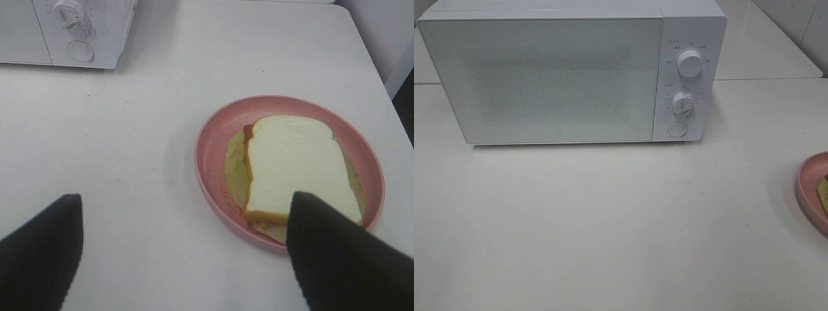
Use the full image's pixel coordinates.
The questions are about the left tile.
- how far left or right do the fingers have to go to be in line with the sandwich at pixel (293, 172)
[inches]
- right: 4.6 in
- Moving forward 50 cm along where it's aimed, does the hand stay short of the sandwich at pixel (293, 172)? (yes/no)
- no
